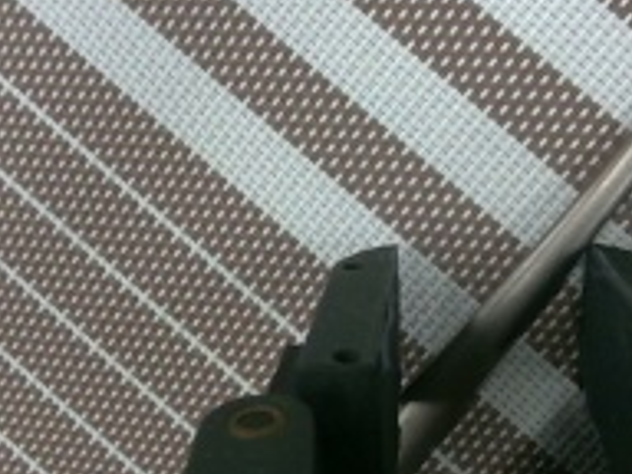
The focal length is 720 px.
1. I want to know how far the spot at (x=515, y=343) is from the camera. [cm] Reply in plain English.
The camera is 10.4 centimetres from the spot at (x=515, y=343).
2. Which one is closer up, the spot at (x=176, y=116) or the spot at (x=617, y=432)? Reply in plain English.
The spot at (x=617, y=432) is the nearer one.
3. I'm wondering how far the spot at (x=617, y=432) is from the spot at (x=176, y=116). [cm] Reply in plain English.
The distance is about 8.5 centimetres.
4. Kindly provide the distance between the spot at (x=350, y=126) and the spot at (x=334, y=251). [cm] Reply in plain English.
Somewhere around 2.0 centimetres.
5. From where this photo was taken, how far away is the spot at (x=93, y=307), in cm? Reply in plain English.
The camera is 13.2 centimetres from the spot at (x=93, y=307).
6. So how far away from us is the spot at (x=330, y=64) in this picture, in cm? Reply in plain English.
It's about 11.6 centimetres away.
